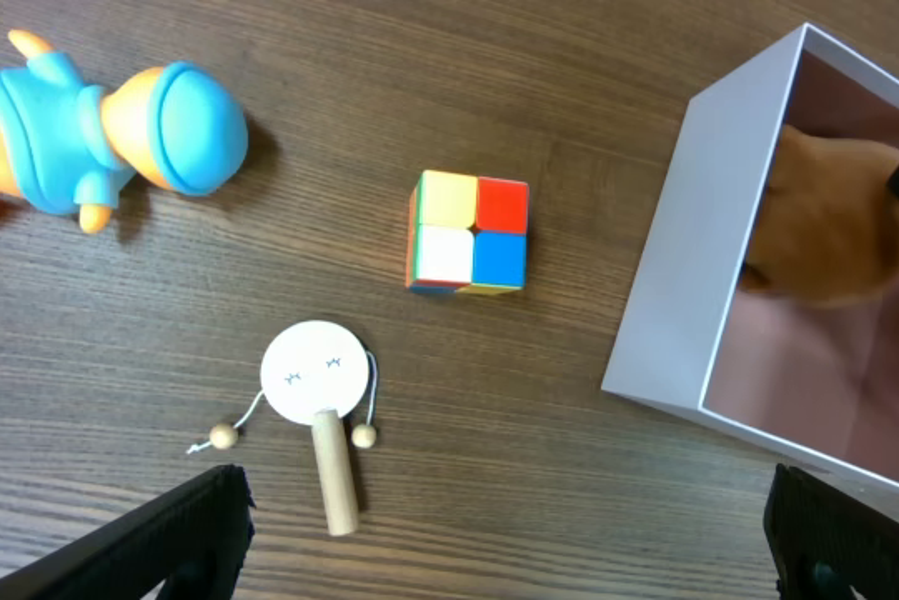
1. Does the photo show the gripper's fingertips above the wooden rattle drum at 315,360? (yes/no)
no
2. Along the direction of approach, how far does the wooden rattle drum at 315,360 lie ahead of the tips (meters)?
0.151 m
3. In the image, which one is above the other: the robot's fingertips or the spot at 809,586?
the robot's fingertips
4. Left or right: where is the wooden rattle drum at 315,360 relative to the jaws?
left
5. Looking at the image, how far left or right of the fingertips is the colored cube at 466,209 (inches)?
0.8 in left
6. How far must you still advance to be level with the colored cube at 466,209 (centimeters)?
16.7 cm
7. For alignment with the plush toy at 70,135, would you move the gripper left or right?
left
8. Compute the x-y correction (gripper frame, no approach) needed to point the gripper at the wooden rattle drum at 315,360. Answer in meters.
0.094 m left, 0.069 m down
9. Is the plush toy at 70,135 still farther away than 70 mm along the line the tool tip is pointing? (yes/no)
yes
